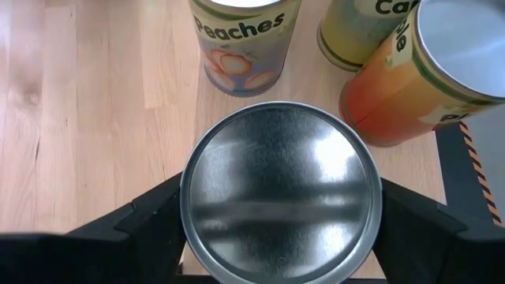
### Give the straight-line distance between the yellowish can at pixel column 359, row 31 and the tool tip. Measure in inches.
5.4 in

### Give the straight-line distance between the orange can at pixel column 426, row 72 and the tool tip. Measure in inches.
3.6 in

